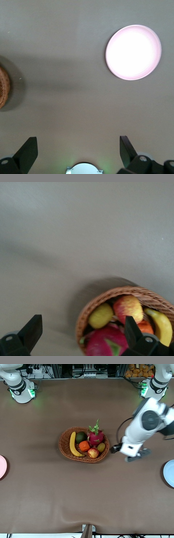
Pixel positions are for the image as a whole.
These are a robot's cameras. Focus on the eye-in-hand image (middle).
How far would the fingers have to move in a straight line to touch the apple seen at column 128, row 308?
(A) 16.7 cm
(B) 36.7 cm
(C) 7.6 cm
(A) 16.7 cm
